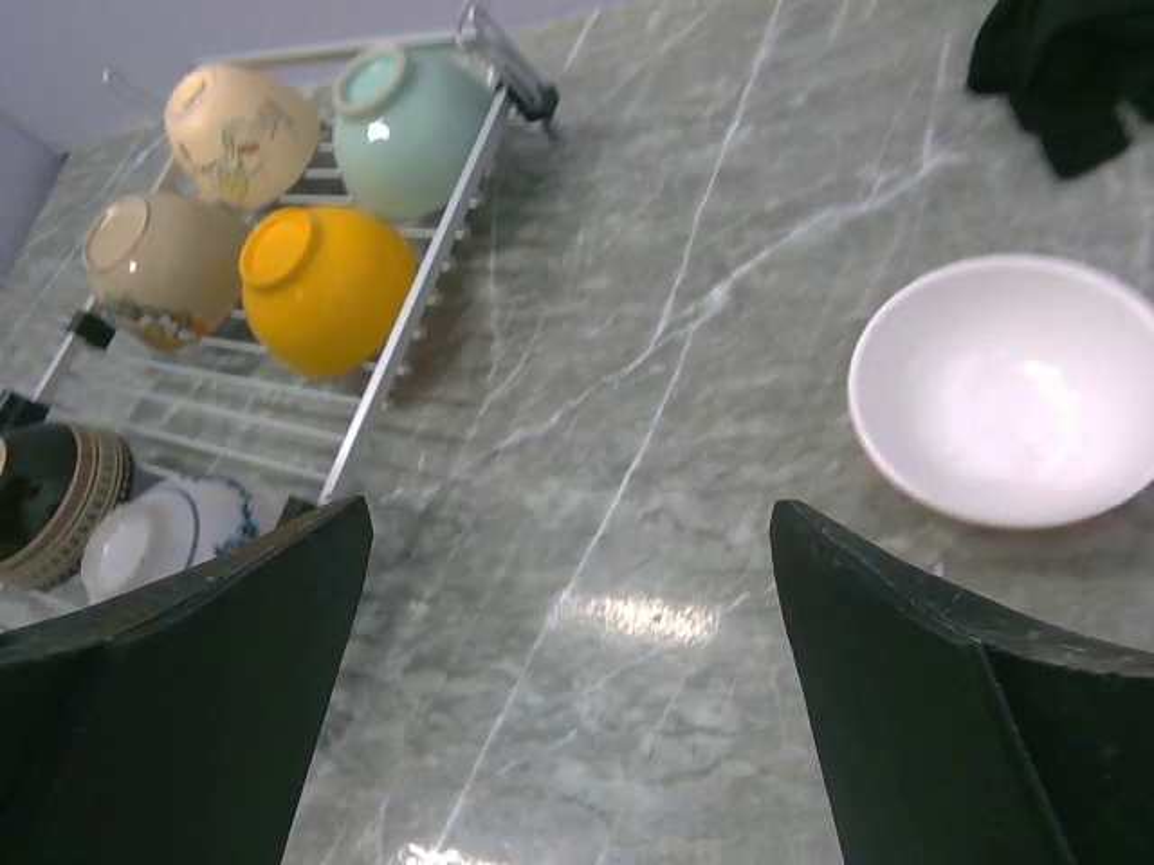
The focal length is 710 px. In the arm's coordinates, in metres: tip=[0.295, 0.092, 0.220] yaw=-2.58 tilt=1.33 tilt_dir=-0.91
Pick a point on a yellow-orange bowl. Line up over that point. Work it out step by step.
Yellow-orange bowl: pixel (327, 271)
Going straight down, the gripper lands at: (755, 650)
Offset right in the image ≈ -0.200 m
Offset up in the image ≈ 0.199 m
Image right, in the arm's axes = (cos(yaw), sin(yaw)) = (cos(-2.58), sin(-2.58)) = (-0.846, -0.533)
Image up, in the arm's axes = (-sin(yaw), cos(yaw)) = (0.533, -0.846)
Move = offset right × image right + offset up × image up = -0.200 × (-0.846, -0.533) + 0.199 × (0.533, -0.846) = (0.275, -0.062) m
Goal = tip + move = (0.295, 0.092) + (0.275, -0.062) = (0.570, 0.030) m
Length of the move = √(0.275² + (-0.062)²) = 0.282 m
Lined up before moving (within 0.02 m)? 0.282 ≥ 0.02, so no
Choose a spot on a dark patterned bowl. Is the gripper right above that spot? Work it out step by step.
Dark patterned bowl: pixel (65, 473)
Going straight down, the gripper lands at: (755, 650)
Offset right in the image ≈ -0.389 m
Offset up in the image ≈ 0.109 m
Image right, in the arm's axes = (cos(yaw), sin(yaw)) = (cos(-2.58), sin(-2.58)) = (-0.846, -0.533)
Image up, in the arm's axes = (-sin(yaw), cos(yaw)) = (0.533, -0.846)
Move = offset right × image right + offset up × image up = -0.389 × (-0.846, -0.533) + 0.109 × (0.533, -0.846) = (0.387, 0.115) m
Goal = tip + move = (0.295, 0.092) + (0.387, 0.115) = (0.682, 0.207) m
Length of the move = √(0.387² + 0.115²) = 0.404 m
Lined up (within 0.02 m)? 0.404 ≥ 0.02, so no
